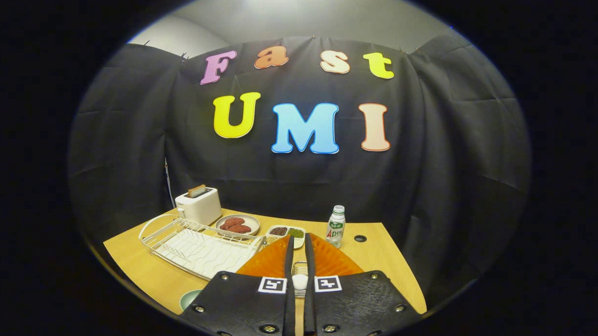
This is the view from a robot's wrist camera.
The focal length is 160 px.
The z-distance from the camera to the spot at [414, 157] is 28 inches.
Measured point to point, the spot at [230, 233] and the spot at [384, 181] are 31 inches apart.
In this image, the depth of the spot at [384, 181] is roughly 30 inches.
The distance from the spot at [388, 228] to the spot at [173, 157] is 59 inches.
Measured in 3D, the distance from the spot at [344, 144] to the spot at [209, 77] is 40 inches.
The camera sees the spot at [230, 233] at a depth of 19 inches.
